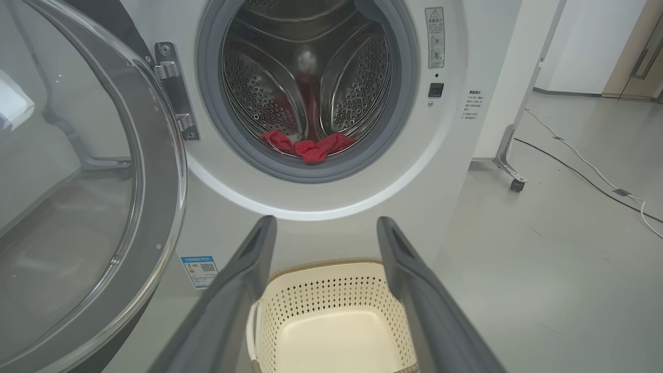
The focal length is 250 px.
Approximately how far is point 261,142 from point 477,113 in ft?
1.212

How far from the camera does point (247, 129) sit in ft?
1.414

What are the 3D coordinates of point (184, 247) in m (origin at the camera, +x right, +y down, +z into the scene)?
(-0.295, 0.096, 0.492)

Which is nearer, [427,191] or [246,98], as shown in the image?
[427,191]

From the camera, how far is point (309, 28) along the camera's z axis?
602 mm

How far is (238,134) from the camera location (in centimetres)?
40.0

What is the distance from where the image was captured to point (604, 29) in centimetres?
213.2

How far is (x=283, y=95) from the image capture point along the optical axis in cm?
71.8

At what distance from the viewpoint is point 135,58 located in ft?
0.630

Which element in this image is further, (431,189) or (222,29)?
(431,189)

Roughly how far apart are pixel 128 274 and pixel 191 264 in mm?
298

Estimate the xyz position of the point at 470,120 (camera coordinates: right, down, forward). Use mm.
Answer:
(224, -128, 410)

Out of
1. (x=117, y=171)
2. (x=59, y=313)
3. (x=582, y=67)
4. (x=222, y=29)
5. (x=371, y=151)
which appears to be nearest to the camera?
(x=59, y=313)

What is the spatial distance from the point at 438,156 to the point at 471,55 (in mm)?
157

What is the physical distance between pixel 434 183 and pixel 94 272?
0.496 m

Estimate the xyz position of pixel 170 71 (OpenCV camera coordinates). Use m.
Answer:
(-0.219, -0.172, 0.330)

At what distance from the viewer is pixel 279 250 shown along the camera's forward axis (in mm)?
521

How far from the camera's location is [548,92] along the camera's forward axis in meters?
2.477

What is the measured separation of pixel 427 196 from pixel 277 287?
0.338m

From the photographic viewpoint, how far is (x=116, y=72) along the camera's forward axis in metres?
0.208

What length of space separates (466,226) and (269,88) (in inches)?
30.15

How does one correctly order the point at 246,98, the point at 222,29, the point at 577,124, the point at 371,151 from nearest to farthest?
1. the point at 222,29
2. the point at 371,151
3. the point at 246,98
4. the point at 577,124

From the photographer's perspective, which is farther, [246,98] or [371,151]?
[246,98]
